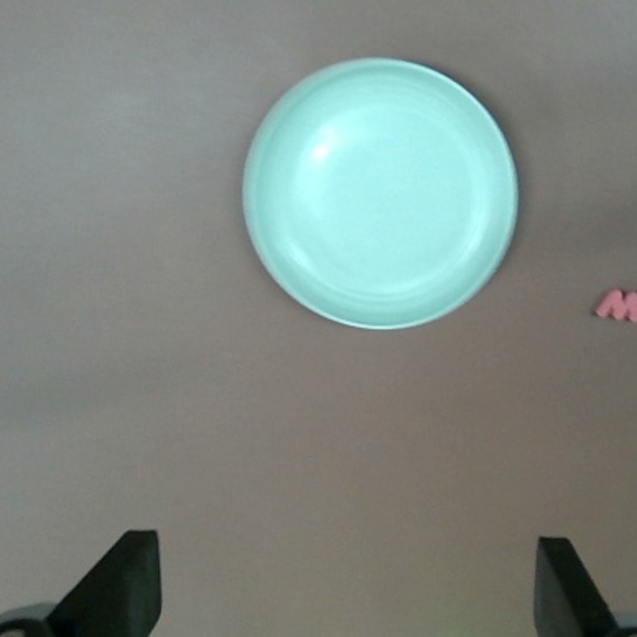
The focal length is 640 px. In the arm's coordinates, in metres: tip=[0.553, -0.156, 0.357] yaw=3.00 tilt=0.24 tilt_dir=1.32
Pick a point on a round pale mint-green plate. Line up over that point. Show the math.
Round pale mint-green plate: pixel (379, 186)
Where the gripper would land: (387, 259)
Offset right in the image: about -0.005 m
Offset up in the image: about 0.058 m
Image right, in the arm's axes = (cos(yaw), sin(yaw)) = (cos(3.00), sin(3.00)) = (-0.990, 0.141)
Image up, in the arm's axes = (-sin(yaw), cos(yaw)) = (-0.141, -0.990)
Move = offset right * image right + offset up * image up = -0.005 * (-0.990, 0.141) + 0.058 * (-0.141, -0.990) = (-0.003, -0.058) m
New position = tip + move = (0.553, -0.156) + (-0.003, -0.058) = (0.550, -0.214) m
Distance to move = sqrt((-0.003)^2 + (-0.058)^2) = 0.058 m
Already lined up (within 0.02 m)? 0.058 >= 0.02, so no
